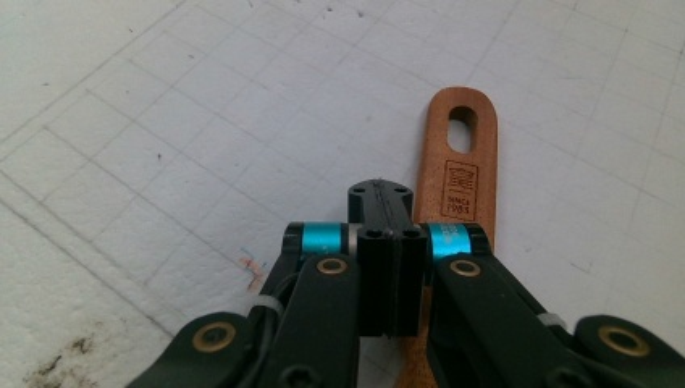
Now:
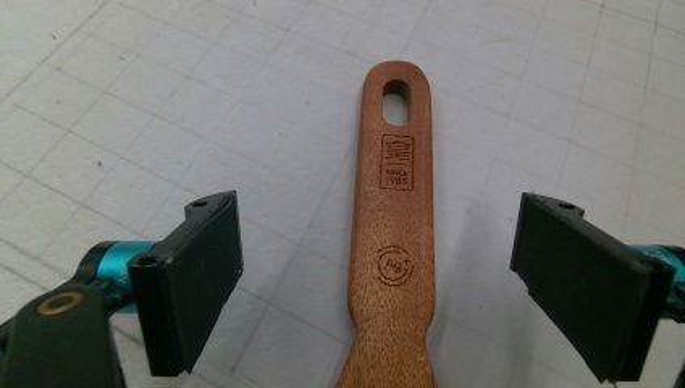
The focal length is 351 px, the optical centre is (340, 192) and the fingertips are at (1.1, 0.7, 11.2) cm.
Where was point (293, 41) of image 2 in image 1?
[358, 56]
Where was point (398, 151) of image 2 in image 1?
[461, 178]
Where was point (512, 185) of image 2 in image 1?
[577, 228]
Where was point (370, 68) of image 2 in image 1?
[436, 92]
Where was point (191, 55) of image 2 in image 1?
[258, 60]
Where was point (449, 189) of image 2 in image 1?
[510, 225]
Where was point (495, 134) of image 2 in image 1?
[560, 173]
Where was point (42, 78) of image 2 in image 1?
[115, 68]
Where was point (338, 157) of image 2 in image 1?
[396, 178]
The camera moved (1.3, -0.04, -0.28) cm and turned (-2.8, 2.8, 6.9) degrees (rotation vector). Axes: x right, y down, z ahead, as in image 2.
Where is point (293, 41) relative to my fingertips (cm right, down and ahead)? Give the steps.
Match in image 1: (358, 56)
Lens distortion: small
Corrected for the turn = (358, 56) rotated by (2.8, -2.8, -6.9) degrees = (323, 36)
Disparity in x = 323 - 293 = 30 px
Pixels from centre = 323 - 340 = -17 px
Depth = (focal length × move right - pixels from centre × move ahead) / disparity = (351 × 1.3 - (-17) × (-0.28)) / 30 = (456.3 - 4.76) / 30 = 451.54 / 30 = 15.1 cm
Right of the camera = (x - centre x) × depth / focal length = (293 - 340) × 15.1 / 351 = -2.0 cm
Down from the camera = (y - centre y) × depth / focal length = (41 - 192) × 15.1 / 351 = -6.5 cm
From the fingertips = (right, down, depth) - fingertips = (-2.0, -6.5, 15.1) - (1.1, 0.7, 11.2) = (-3.1, -7.2, 3.9) cm
Between the fingers? no
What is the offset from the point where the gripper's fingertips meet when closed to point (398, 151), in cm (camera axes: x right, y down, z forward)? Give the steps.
Match in image 1: (461, 178)
Lens distortion: small
Corrected for the turn = (461, 178) rotated by (2.8, -2.8, -6.9) degrees = (439, 148)
Disparity in x = 439 - 398 = 41 px
Pixels from centre = 439 - 340 = 99 px
Depth = (focal length × move right - pixels from centre × move ahead) / disparity = (351 × 1.3 - 99 × (-0.28)) / 41 = (456.3 - (-27.72)) / 41 = 484.02 / 41 = 11.8 cm
Right of the camera = (x - centre x) × depth / focal length = (398 - 340) × 11.8 / 351 = 1.9 cm
Down from the camera = (y - centre y) × depth / focal length = (151 - 192) × 11.8 / 351 = -1.4 cm
From the fingertips = (right, down, depth) - fingertips = (1.9, -1.4, 11.8) - (1.1, 0.7, 11.2) = (0.8, -2.1, 0.6) cm
Between the fingers? maybe
